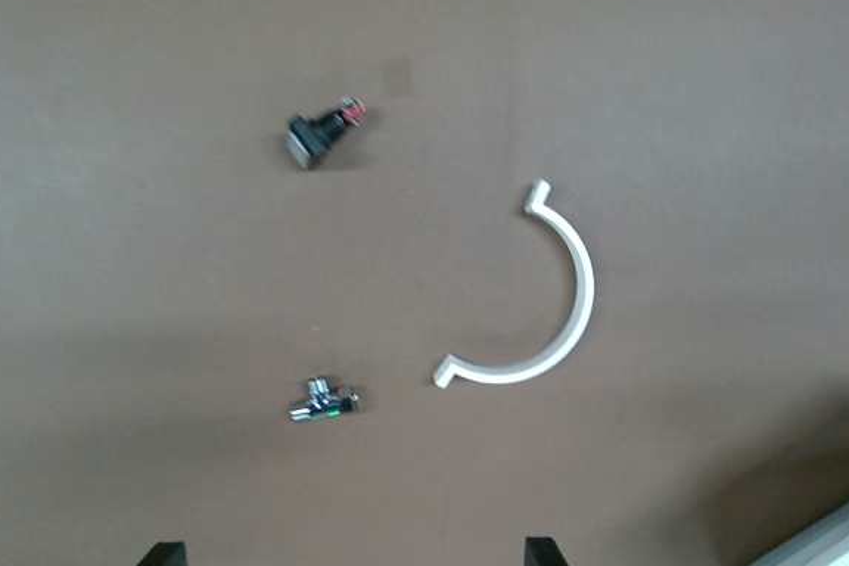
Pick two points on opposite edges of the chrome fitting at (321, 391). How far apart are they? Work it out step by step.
Actual size ≈ 3.6 cm
Edge pixels: (319, 376), (325, 415)
Size in pixels = √((325 − 319)² + (415 − 376)²) = 39 px
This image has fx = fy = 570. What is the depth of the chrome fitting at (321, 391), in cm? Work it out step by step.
Depth = focal length × actual size / size in pixels = 570 × 3.6 / 39 = 52.6 cm
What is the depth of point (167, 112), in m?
0.469
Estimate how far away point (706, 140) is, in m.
0.481
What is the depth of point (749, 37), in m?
0.467
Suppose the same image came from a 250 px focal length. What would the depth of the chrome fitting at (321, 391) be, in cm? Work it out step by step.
Depth = focal length × actual size / size in pixels = 250 × 3.6 / 39 = 23.1 cm
